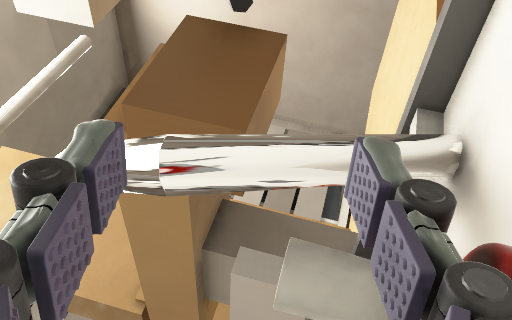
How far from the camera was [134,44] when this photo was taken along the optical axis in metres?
4.204

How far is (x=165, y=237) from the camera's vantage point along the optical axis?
65.4cm

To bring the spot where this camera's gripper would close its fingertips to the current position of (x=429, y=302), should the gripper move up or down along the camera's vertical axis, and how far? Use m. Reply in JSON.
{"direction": "down", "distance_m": 0.026}

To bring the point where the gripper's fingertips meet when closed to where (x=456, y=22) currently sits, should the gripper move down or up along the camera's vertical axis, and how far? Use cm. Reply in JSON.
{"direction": "up", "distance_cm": 11.6}

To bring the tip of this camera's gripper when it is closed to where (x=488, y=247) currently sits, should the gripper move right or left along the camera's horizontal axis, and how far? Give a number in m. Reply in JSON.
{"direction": "right", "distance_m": 0.062}

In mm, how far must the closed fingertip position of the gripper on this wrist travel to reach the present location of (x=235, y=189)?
129

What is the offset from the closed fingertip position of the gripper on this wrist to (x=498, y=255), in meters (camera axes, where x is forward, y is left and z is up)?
(-0.031, -0.061, -0.015)

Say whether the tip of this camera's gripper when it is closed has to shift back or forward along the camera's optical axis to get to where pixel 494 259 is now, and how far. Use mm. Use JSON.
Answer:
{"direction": "back", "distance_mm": 31}

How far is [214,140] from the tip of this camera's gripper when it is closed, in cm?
12.5

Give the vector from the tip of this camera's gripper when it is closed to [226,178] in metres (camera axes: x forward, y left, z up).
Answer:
(0.121, 0.011, -0.004)

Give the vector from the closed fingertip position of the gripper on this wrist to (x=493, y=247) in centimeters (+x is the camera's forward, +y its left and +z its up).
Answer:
(-2.6, -6.2, -1.4)

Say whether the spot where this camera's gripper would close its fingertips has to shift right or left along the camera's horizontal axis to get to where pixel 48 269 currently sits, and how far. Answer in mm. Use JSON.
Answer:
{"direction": "left", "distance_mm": 37}

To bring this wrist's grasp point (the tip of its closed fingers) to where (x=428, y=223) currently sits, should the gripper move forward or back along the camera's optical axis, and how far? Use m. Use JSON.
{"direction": "back", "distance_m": 0.028}

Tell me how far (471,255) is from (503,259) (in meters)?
0.018

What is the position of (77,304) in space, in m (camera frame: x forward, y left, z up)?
(1.329, 0.502, -0.407)

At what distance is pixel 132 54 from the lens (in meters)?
4.293

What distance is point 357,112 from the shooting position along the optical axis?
406.9 centimetres

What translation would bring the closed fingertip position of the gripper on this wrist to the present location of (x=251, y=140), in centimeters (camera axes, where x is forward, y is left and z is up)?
(13.3, -0.3, 1.8)
